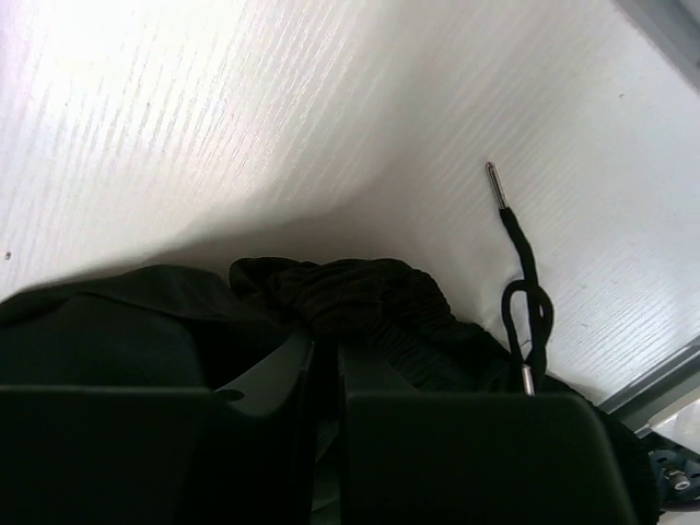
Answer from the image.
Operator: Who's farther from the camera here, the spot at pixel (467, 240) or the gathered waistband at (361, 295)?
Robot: The spot at pixel (467, 240).
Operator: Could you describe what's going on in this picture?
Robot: A bunched-up dark garment lies on a pale, finely grained surface, with a metal-tipped black cord trailing from it. Dark gripper jaws cover the lower part of the view, right by the fabric. Grey edging shows at the right side of the photo.
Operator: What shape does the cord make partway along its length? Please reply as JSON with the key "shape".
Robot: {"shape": "loop"}
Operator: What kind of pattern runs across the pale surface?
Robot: Fine, wood-grain-like lines
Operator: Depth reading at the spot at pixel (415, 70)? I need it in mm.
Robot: ~138 millimetres.
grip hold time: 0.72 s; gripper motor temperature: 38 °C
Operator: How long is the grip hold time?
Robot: The grip hold time is 0.72 s.
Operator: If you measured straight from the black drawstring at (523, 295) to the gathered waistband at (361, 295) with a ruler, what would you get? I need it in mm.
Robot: ~94 millimetres.
